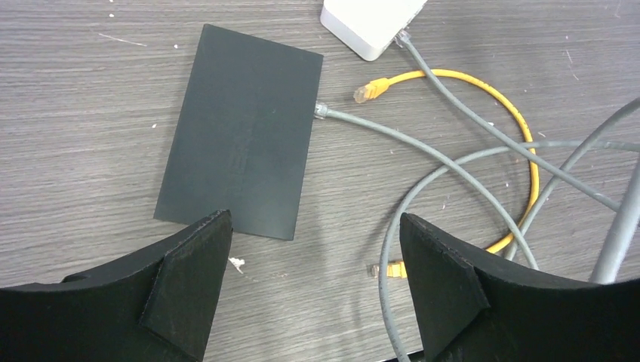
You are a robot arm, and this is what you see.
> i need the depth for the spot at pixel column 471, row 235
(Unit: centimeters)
Roughly 30.3 cm from the viewpoint.
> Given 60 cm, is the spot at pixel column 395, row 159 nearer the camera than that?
yes
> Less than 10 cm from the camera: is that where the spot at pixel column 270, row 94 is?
no
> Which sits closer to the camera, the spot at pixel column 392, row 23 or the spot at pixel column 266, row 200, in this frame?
Going with the spot at pixel column 266, row 200.
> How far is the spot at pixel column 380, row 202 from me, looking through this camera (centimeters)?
28.9 cm.
